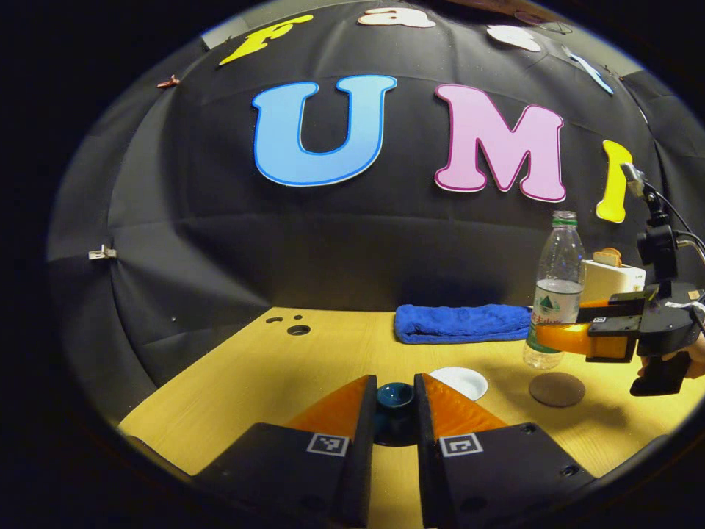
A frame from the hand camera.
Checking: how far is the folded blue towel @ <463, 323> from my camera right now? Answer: 0.484 m
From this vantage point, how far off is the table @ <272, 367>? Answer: 0.361 m
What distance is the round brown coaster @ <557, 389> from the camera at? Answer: 0.197 m
